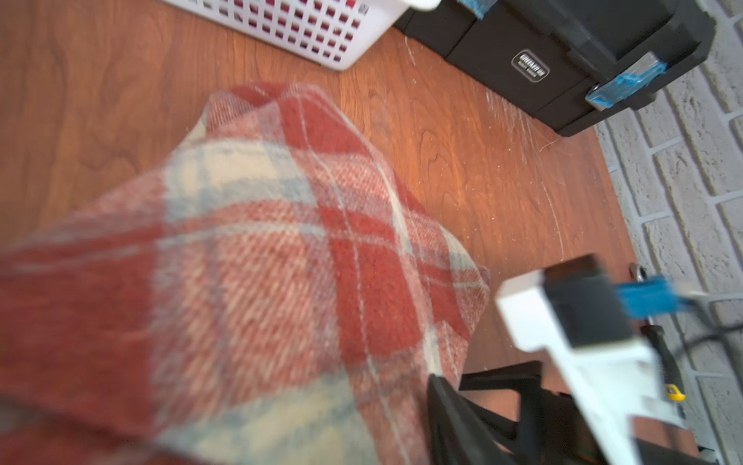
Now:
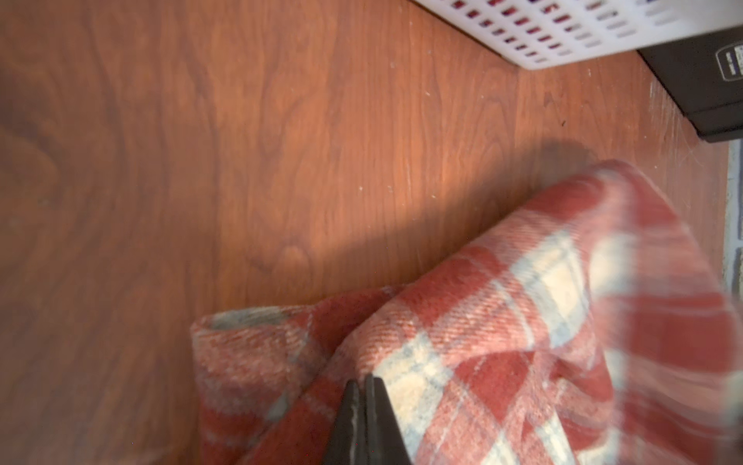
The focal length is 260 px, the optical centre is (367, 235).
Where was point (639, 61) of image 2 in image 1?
[467, 78]
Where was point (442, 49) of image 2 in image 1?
[264, 57]
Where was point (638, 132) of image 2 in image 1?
[480, 123]
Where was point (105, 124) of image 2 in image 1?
out of view
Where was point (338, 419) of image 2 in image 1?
on the gripper
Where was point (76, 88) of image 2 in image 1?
out of view
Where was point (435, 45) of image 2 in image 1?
[257, 54]
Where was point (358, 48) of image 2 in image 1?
[188, 51]
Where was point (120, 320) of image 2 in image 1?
out of view
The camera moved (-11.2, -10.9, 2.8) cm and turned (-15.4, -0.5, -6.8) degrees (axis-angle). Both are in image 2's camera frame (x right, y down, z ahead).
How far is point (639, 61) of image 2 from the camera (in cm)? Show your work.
Same point in image 1: (467, 78)
Lens distortion: small, but non-square pixels can throw off triangulation
Estimated depth ≈ 27.4 cm
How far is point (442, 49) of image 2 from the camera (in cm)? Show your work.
Same point in image 1: (264, 57)
Lens distortion: small, but non-square pixels can throw off triangulation
Estimated depth ≈ 15.4 cm
